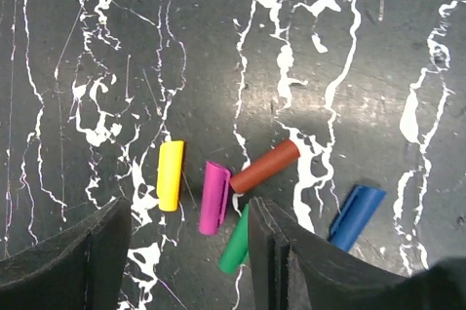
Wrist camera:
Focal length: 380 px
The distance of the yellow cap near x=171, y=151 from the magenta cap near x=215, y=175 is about 1.2 inches.
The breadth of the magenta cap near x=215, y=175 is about 0.5 inches.
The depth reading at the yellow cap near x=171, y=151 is 8.7 inches.
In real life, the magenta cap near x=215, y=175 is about 1.6 inches long.
